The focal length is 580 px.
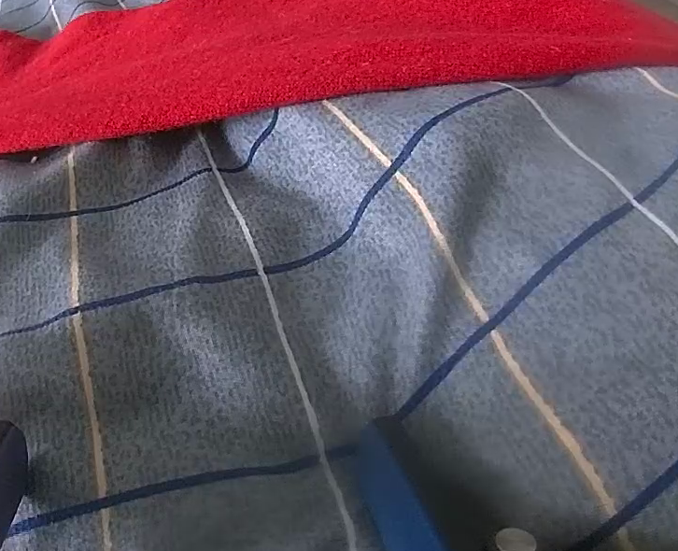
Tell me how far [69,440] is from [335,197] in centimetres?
9.1

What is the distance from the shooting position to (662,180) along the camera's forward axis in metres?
0.12

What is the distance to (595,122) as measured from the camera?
14.4 cm

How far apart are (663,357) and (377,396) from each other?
5.8cm

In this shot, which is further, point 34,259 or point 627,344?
point 34,259

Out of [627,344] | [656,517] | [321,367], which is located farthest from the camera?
[321,367]

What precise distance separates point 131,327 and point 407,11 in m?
0.15

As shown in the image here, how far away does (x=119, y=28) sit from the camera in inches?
9.79

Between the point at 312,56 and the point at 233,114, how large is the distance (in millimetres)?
32

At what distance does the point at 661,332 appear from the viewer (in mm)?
100

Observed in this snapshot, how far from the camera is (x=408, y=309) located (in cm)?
12.4

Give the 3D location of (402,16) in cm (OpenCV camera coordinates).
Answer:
(2.8, -9.5, 19.9)

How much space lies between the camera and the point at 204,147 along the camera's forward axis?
0.18 m

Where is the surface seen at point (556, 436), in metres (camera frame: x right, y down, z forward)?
(0.040, 0.028, 0.095)

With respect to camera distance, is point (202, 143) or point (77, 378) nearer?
point (77, 378)

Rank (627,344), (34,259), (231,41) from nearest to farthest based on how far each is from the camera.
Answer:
(627,344), (34,259), (231,41)

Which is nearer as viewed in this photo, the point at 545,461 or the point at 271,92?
the point at 545,461

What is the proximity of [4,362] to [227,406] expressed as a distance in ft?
0.19

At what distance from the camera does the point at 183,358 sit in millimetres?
126

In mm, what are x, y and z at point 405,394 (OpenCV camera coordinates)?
(14, 23, 112)

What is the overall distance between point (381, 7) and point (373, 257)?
0.12 m

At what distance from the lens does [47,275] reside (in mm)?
140

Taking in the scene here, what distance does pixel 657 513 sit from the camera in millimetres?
81
